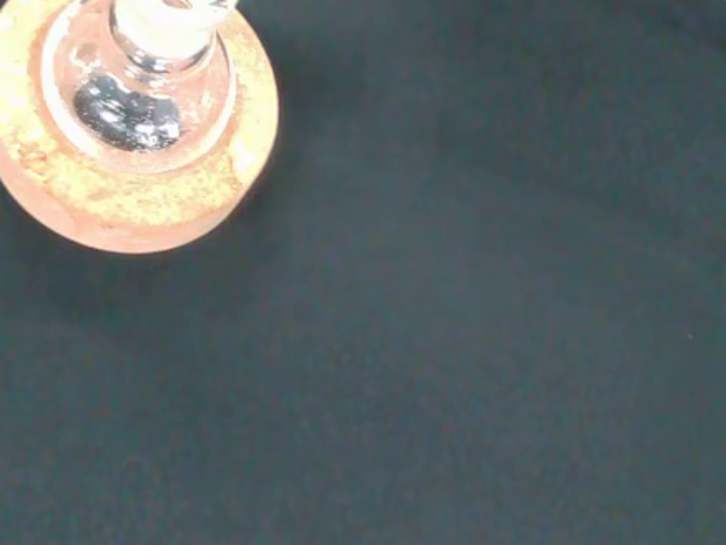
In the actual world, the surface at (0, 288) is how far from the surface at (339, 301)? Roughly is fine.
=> I'd say 99 millimetres.
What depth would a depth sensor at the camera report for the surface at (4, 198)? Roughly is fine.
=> The camera is 292 millimetres from the surface at (4, 198).
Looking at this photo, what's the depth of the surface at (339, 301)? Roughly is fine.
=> The surface at (339, 301) sits about 320 millimetres away.
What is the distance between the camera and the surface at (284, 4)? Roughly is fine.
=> About 338 millimetres.
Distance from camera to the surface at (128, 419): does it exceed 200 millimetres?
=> yes
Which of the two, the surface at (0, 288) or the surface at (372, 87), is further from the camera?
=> That would be the surface at (372, 87).
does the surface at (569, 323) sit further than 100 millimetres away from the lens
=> yes
